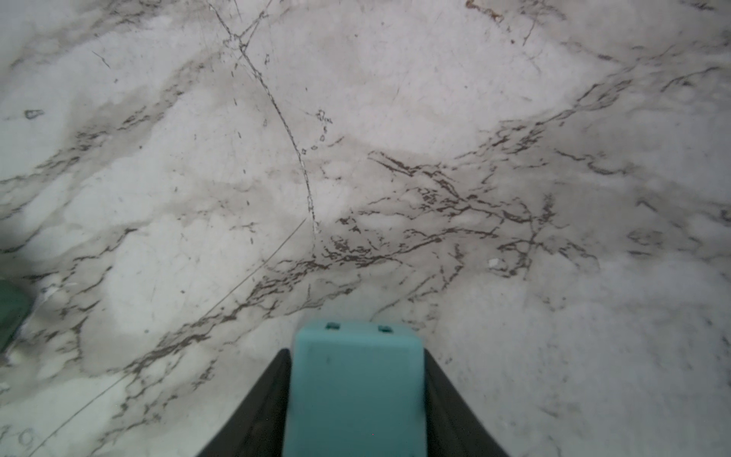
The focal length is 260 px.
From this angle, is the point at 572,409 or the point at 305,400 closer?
the point at 305,400

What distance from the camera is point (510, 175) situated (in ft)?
0.356

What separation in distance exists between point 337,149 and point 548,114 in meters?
0.094

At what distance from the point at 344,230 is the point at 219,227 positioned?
53 millimetres

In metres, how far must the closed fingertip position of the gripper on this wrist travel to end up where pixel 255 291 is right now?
0.046

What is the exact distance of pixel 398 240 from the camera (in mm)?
105

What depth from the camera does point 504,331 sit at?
0.099 meters

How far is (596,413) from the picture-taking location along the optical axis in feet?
0.308

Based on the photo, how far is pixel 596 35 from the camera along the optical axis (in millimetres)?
118

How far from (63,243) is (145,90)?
0.071 meters

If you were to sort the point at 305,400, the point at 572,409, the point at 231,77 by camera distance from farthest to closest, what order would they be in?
1. the point at 231,77
2. the point at 572,409
3. the point at 305,400

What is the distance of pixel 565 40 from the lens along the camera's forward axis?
0.386 feet

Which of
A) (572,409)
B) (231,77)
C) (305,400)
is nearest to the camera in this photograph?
(305,400)

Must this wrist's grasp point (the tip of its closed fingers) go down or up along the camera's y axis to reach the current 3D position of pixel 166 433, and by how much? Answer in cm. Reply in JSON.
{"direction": "down", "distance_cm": 2.5}

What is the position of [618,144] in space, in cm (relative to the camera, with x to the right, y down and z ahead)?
(11.3, -3.0, 10.9)

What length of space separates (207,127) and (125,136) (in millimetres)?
37

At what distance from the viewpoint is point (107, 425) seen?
97mm

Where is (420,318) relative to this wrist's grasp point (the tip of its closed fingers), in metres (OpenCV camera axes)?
(0.027, -0.014, 0.006)

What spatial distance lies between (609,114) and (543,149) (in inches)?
1.33

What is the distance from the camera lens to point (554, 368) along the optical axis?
0.096 meters

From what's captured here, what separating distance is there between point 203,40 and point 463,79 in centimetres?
12.3

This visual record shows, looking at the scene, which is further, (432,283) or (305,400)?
(432,283)

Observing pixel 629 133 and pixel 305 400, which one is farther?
pixel 629 133

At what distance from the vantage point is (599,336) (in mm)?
98

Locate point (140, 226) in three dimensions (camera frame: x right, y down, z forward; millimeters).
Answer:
(-91, 3, 109)

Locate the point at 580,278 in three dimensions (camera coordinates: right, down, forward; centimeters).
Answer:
(9.0, 2.2, 10.1)

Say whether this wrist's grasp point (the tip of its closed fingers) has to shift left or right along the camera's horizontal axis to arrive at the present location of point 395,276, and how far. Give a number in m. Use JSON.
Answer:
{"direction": "right", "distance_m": 0.017}
